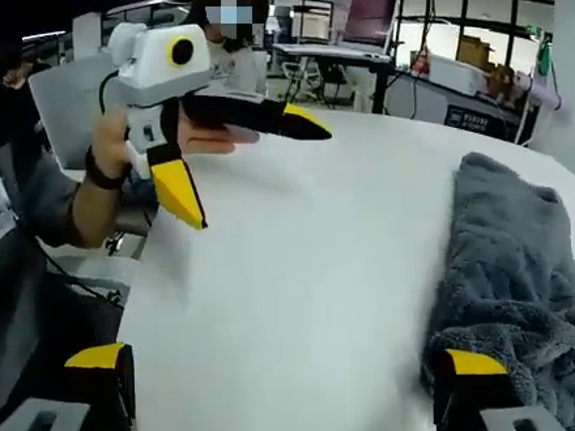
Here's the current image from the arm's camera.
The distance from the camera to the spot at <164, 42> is 0.17m.
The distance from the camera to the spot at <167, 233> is 0.21m.
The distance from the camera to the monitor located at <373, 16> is 0.58m.
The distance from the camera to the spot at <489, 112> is 1.71m.
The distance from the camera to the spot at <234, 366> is 0.13m.
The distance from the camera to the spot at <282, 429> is 0.10m.
